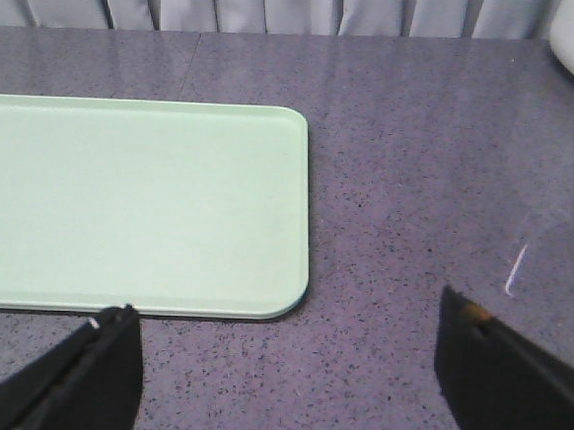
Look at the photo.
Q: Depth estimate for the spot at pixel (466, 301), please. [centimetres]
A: 11.2 cm
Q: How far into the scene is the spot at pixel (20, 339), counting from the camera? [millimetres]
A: 311 mm
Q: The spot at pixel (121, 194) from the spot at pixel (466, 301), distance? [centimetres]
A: 35.3 cm
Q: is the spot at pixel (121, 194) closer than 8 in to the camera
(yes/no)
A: no
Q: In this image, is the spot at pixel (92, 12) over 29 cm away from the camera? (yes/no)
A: yes
